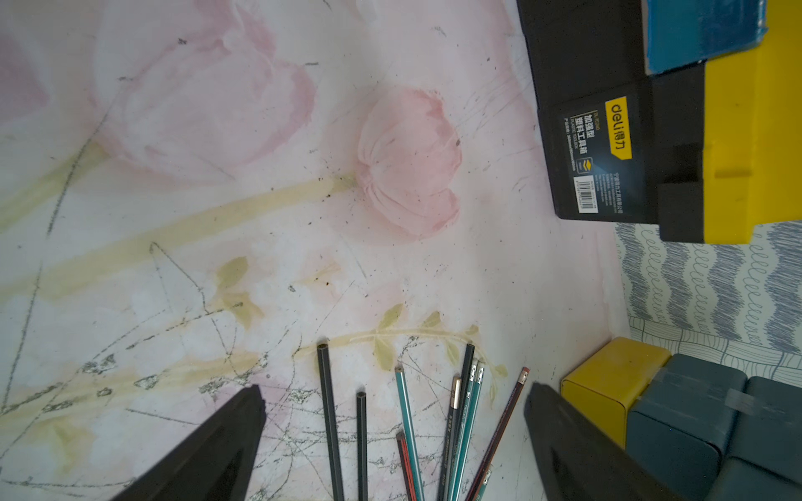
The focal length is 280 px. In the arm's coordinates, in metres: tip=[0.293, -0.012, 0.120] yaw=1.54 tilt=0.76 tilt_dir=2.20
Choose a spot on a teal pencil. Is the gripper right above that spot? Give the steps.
Teal pencil: pixel (399, 369)
Going straight down, the gripper lands at: (297, 325)
Error right in the picture ≈ 0.079 m
Error up in the picture ≈ -0.048 m
Picture right, in the arm's axes = (cos(yaw), sin(yaw)) = (cos(1.54), sin(1.54)) = (0.031, 1.000)
Picture up, in the arm's axes = (-sin(yaw), cos(yaw)) = (-1.000, 0.031)
Move = error right × picture right + error up × picture up = 0.079 × (0.031, 1.000) + (-0.048) × (-1.000, 0.031) = (0.050, 0.078) m
Target = tip + move = (0.293, -0.012) + (0.050, 0.078) = (0.343, 0.066) m
Length of the move = √(0.050² + 0.078²) = 0.093 m
Lined up (within 0.02 m)? 0.093 ≥ 0.02, so no
